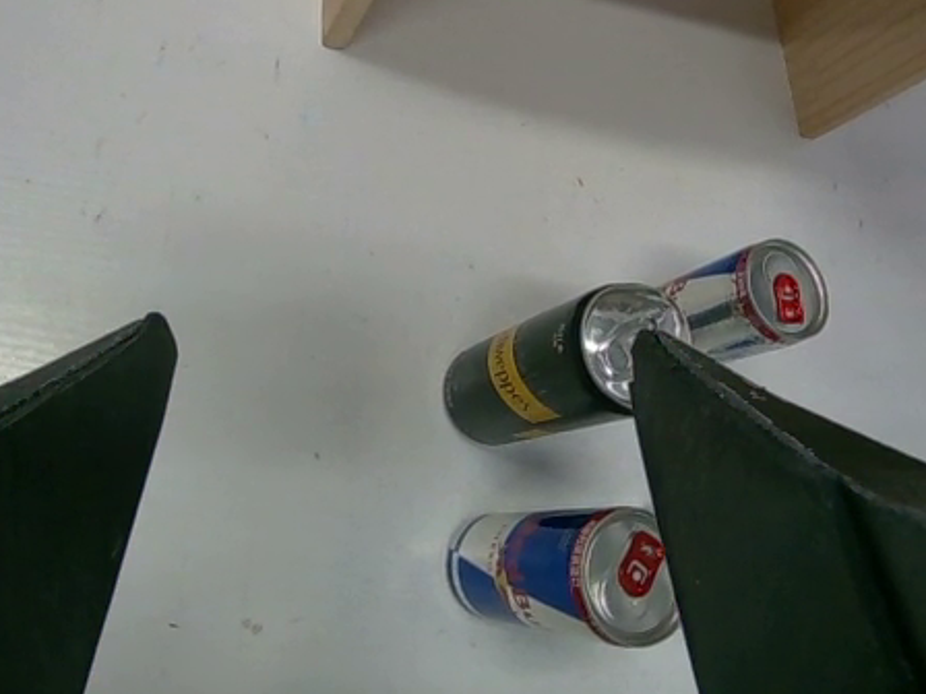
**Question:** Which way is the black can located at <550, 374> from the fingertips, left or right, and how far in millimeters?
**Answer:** 55 mm to the right.

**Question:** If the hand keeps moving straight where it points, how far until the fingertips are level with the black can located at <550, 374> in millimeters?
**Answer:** 96 mm.

